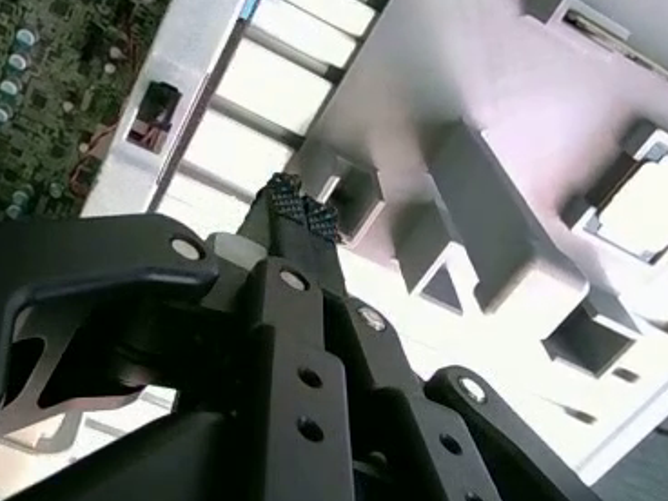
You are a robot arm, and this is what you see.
How far into the scene is pixel (x=559, y=316), counting from the camera?
A. 0.27 meters
B. 2.82 meters
C. 0.59 meters
D. 1.29 meters
-> A. 0.27 meters
Tell me the distance between the camera and pixel (x=211, y=260).
A. 0.34 meters
B. 0.07 meters
C. 0.20 meters
D. 0.11 meters
-> D. 0.11 meters
Depth to pixel (x=109, y=51), please.
A. 0.08 meters
B. 0.67 meters
C. 0.32 meters
D. 0.16 meters
-> C. 0.32 meters
How far from pixel (x=485, y=149) is pixel (x=576, y=44)?
A. 0.05 meters
B. 0.10 meters
C. 0.07 meters
D. 0.16 meters
-> C. 0.07 meters
How much distance separates the camera from pixel (x=182, y=124)?
A. 0.11 meters
B. 0.20 meters
C. 0.06 meters
-> B. 0.20 meters
Depth to pixel (x=576, y=44), please.
A. 0.55 meters
B. 0.36 meters
-> B. 0.36 meters
how far is it pixel (x=559, y=316) to pixel (x=182, y=124)
A. 0.15 meters
B. 0.08 meters
-> A. 0.15 meters
For this image, determine the depth of pixel (x=485, y=149).
A. 0.74 meters
B. 3.36 meters
C. 0.35 meters
D. 1.58 meters
-> C. 0.35 meters
